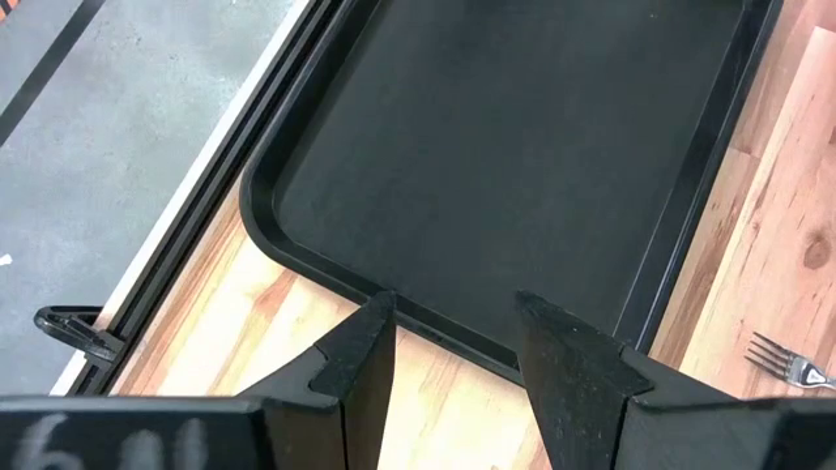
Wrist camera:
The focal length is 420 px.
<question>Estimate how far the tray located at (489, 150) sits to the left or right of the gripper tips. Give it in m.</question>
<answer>0.049 m right</answer>
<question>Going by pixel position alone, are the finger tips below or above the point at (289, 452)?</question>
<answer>above</answer>
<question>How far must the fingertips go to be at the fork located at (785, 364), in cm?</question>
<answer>36.4 cm</answer>
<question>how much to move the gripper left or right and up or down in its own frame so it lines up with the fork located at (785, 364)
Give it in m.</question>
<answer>0.277 m right and 0.151 m down</answer>
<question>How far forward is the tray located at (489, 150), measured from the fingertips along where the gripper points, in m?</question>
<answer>0.284 m</answer>
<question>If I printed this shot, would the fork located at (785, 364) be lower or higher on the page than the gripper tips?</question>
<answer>lower</answer>
